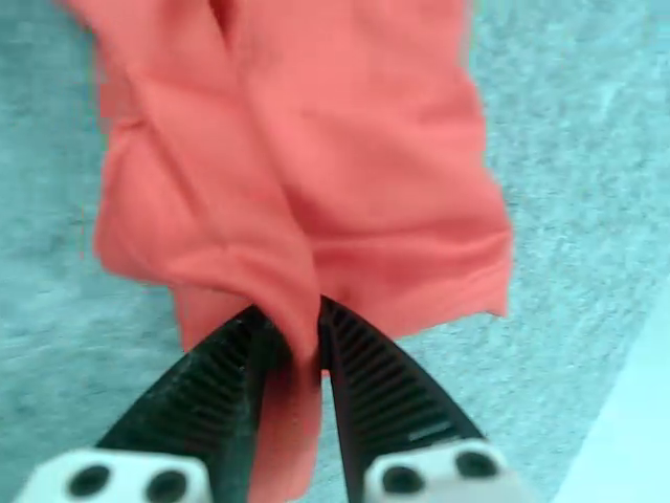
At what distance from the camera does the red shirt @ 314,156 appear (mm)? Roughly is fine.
138 mm

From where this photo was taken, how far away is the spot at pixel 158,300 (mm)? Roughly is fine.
159 mm

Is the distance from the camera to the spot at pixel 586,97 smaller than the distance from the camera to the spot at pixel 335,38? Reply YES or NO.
NO

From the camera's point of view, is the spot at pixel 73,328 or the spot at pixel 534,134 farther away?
The spot at pixel 534,134

